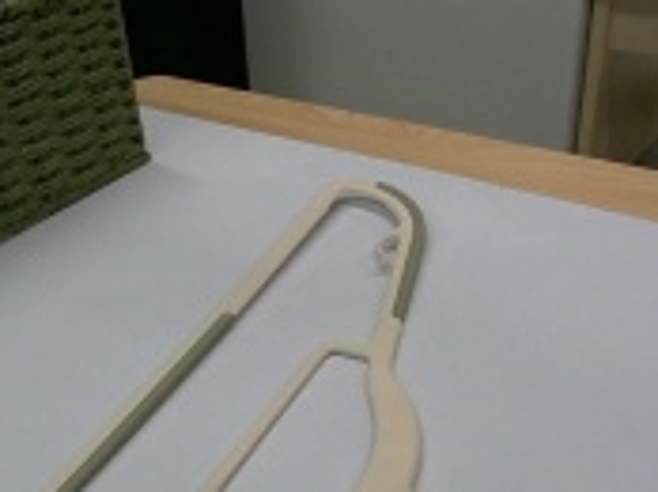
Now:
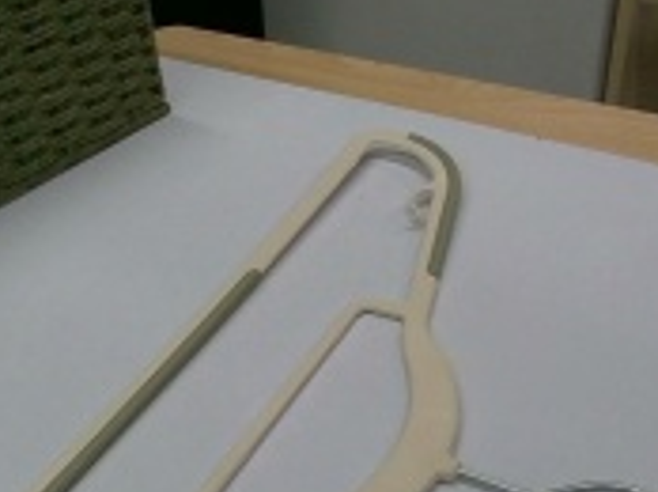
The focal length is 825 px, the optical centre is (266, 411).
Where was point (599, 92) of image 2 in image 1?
[572, 136]
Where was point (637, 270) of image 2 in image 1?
[590, 312]
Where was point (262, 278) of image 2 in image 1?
[236, 320]
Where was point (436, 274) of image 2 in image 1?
[401, 316]
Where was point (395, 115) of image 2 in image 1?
[364, 164]
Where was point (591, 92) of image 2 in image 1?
[564, 136]
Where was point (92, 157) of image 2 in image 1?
[75, 203]
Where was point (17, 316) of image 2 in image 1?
[0, 357]
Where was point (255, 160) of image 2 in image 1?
[231, 207]
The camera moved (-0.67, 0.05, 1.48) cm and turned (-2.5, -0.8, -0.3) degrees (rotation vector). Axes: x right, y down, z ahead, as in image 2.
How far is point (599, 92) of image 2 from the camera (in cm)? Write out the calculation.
Same point in image 1: (572, 136)
Lens distortion: small
Without the rotation = (572, 136) rotated by (2.5, 0.8, 0.3) degrees = (592, 95)
Parallax in x = 592 − 599 = -7 px, too small to triangulate
Depth ≈ 144.1 cm
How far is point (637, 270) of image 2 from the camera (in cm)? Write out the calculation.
Same point in image 1: (590, 312)
Lens distortion: small
Without the rotation = (590, 312) rotated by (2.5, 0.8, 0.3) degrees = (606, 276)
Parallax in x = 606 − 637 = -31 px
Pixels from centre = 606 − 266 = 340 px
Depth = (focal length × move right − pixels from centre × move ahead) ÷ parallax = (825 × (-0.67) − 340 × 1.48) ÷ (-31) = (-552.75 − 503.2) ÷ (-31) = -1055.95 ÷ (-31) = 34.1 cm
